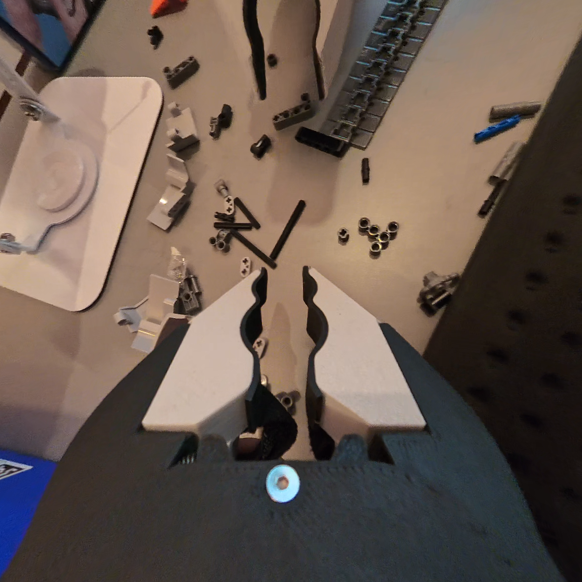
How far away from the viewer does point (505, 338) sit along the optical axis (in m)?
0.136

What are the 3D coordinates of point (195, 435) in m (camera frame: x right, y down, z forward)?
(-0.022, 0.034, 0.061)

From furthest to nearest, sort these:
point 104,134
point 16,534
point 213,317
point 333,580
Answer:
point 104,134 → point 16,534 → point 213,317 → point 333,580

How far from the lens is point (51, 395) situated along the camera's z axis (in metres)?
0.226

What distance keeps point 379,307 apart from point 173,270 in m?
0.156

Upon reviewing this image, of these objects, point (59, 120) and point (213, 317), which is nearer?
point (213, 317)

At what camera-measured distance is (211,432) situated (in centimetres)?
6.3

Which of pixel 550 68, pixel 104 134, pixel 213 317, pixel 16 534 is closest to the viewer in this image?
pixel 213 317

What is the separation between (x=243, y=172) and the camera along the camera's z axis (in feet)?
0.705

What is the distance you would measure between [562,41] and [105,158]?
1.151ft

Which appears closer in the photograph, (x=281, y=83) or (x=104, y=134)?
(x=281, y=83)

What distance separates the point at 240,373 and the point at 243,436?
0.113 metres

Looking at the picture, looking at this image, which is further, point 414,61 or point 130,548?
point 414,61

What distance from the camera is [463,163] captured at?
0.574ft

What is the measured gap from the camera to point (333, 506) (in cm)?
4.5

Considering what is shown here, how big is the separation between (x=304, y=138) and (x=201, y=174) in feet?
0.293

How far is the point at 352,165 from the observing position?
0.194 metres

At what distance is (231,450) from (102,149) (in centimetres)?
28.8

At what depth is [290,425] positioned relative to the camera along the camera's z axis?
0.146 meters

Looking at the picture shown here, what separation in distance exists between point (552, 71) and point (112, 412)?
0.924ft

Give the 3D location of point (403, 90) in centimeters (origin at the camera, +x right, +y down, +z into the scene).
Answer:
(7.8, -14.0, 19.4)

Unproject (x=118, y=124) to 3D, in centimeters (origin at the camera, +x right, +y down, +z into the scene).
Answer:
(-16.4, -15.7, 25.3)

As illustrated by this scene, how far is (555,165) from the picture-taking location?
0.145 metres
